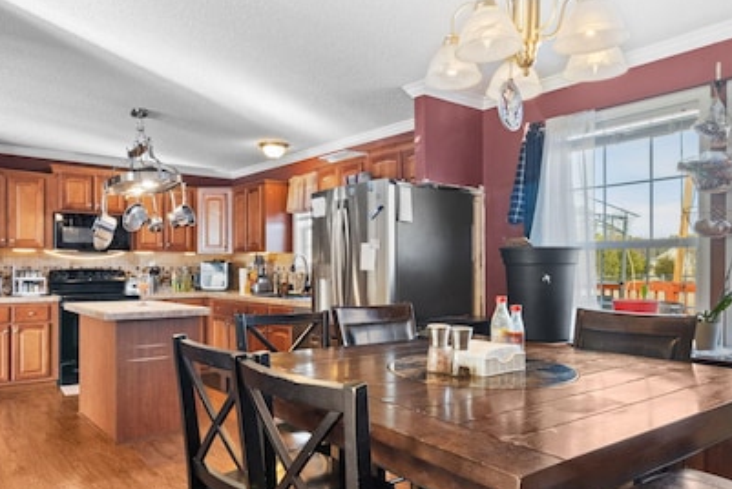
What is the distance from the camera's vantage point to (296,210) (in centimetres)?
588

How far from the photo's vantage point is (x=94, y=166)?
20.2 ft

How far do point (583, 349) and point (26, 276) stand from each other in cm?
534

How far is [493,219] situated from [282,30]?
1.90 m

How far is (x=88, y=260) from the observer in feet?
20.5

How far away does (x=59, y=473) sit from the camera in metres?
3.03

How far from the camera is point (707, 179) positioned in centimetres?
276

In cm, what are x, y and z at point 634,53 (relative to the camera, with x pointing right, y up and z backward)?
(148, 105, -331)

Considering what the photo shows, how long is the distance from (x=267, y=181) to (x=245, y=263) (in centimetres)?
133

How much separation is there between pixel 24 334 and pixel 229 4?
4.07 metres

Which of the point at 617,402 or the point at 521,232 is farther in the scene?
the point at 521,232

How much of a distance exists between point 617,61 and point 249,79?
2451 millimetres

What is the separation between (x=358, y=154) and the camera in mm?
4998

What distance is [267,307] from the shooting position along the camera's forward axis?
17.5 feet

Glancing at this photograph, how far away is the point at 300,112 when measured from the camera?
177 inches

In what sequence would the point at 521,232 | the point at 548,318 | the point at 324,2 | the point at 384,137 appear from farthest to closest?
the point at 384,137
the point at 521,232
the point at 548,318
the point at 324,2

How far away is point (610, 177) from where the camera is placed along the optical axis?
3.51 m

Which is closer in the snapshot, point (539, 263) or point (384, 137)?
point (539, 263)

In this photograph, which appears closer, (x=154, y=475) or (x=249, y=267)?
(x=154, y=475)

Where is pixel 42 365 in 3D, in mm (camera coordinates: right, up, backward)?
(-3090, -1165, -5324)

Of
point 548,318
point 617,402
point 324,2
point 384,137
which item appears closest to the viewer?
point 617,402

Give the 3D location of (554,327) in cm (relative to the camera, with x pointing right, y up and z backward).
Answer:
(106, -48, -324)

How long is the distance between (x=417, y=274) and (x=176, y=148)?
331cm
